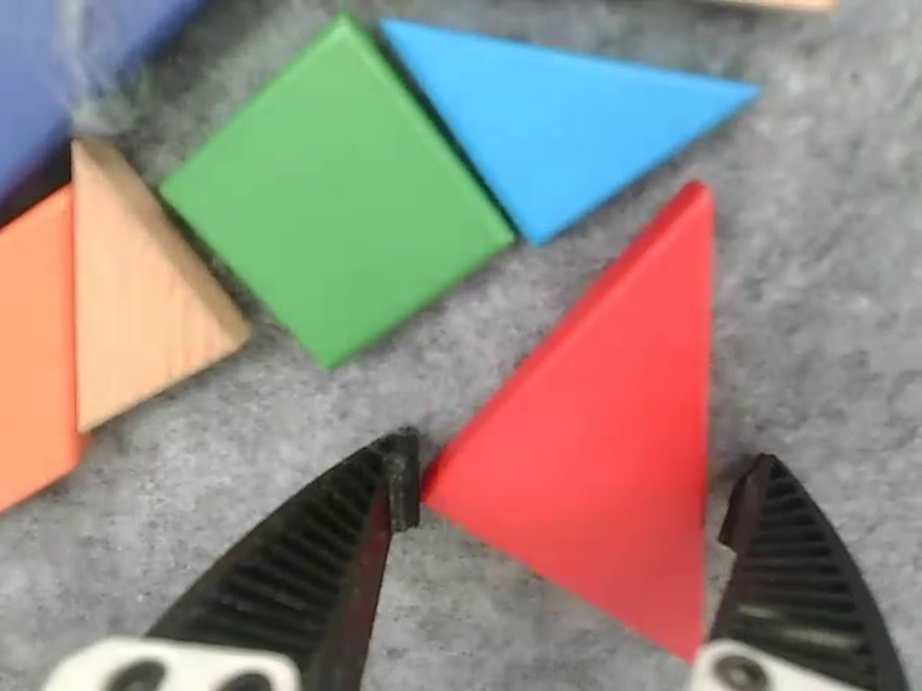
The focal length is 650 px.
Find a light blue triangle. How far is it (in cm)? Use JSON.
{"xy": [558, 128], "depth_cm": 9.0}
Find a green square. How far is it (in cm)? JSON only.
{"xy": [332, 193], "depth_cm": 9.3}
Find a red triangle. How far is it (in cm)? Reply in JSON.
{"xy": [578, 471], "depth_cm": 11.9}
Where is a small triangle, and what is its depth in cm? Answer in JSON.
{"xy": [159, 320], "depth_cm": 10.0}
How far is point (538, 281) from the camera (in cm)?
11.0
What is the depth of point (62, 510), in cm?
12.6
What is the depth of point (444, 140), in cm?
9.4
